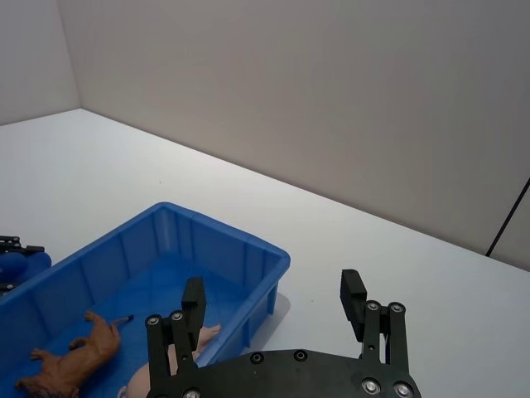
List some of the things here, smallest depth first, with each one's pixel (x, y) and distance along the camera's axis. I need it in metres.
- brown lion figurine: [59, 376], 0.245 m
- blue plastic bin: [141, 268], 0.380 m

